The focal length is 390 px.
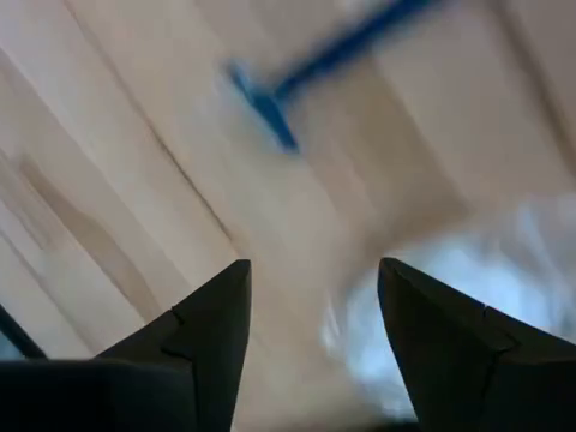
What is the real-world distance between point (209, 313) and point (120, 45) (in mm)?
137

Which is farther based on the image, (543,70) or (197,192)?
(197,192)

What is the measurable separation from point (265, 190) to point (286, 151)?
0.020 m

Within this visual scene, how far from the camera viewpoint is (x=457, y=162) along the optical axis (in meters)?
0.141

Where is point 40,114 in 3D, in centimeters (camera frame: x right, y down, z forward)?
(-12.1, -4.9, 18.7)

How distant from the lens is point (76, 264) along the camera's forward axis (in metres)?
0.221

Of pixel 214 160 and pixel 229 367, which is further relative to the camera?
pixel 214 160

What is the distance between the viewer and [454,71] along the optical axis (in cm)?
13.0

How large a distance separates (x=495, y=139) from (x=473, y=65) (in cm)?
2.6

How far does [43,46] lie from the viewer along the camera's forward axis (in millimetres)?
172

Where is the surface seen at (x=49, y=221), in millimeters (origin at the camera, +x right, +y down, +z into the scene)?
(-132, 3, 214)

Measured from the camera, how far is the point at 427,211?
0.493ft

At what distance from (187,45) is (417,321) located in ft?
0.431

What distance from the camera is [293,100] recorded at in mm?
148

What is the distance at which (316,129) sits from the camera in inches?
5.93

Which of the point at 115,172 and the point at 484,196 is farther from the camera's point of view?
the point at 115,172

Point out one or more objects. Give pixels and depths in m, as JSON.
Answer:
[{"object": "lumpy white packet", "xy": [478, 274], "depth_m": 0.153}]

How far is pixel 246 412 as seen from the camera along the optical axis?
8.86 inches
